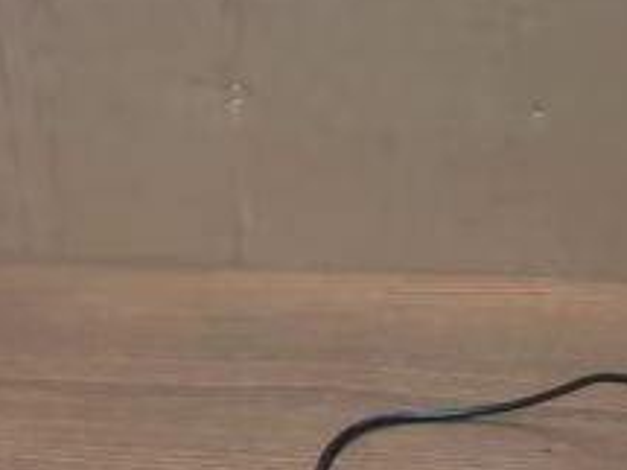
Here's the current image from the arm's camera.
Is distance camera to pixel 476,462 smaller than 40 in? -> Yes.
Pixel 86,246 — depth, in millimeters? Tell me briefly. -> The distance from the camera to pixel 86,246 is 681 mm.
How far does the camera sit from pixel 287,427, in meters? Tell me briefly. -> The distance from the camera to pixel 287,427 is 0.467 m.
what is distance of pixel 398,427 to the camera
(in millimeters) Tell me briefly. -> Pixel 398,427 lies at roughly 460 mm from the camera.
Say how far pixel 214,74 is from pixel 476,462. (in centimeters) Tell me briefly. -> From pixel 214,74 to pixel 476,462 it is 31.3 cm.
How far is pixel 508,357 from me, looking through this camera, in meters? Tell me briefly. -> The camera is separated from pixel 508,357 by 0.518 m.
